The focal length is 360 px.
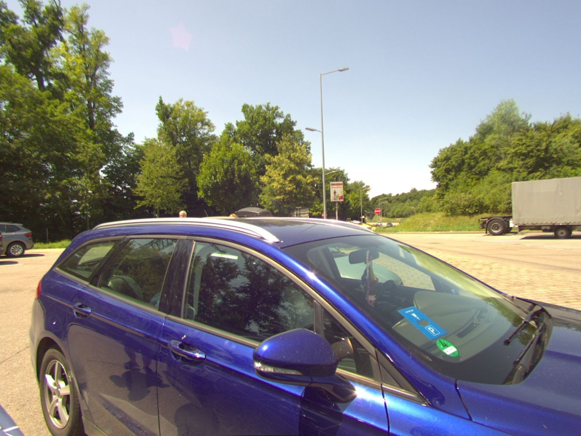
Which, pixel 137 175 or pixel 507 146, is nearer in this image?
pixel 137 175

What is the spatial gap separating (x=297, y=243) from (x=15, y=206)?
110 feet

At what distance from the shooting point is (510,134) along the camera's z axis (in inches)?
1751

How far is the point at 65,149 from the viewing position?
26.4 meters

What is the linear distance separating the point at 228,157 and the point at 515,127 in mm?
33257

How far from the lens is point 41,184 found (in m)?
23.9

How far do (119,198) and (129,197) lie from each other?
1532 millimetres

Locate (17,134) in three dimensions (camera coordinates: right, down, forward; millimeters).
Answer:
(-19509, -5798, 24704)

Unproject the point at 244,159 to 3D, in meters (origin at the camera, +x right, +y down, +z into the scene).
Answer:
(-4.63, -5.71, 36.18)

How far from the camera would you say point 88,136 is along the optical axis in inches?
1198

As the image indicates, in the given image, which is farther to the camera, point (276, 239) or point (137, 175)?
point (137, 175)

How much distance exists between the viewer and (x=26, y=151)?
23.7m

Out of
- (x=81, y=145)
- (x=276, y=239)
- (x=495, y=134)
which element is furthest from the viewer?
(x=495, y=134)

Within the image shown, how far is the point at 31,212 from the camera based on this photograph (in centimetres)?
2628

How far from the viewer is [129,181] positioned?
36.6 meters

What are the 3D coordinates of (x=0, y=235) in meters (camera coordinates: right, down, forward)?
(-10.85, 0.65, 12.90)

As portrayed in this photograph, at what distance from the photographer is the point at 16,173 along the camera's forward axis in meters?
23.8

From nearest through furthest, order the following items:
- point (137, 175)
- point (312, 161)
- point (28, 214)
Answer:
point (312, 161) → point (28, 214) → point (137, 175)

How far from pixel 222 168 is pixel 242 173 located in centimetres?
200

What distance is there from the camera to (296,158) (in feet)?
79.6

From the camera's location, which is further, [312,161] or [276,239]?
[312,161]

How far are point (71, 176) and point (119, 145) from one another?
18.1 meters

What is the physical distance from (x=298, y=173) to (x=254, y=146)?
161ft
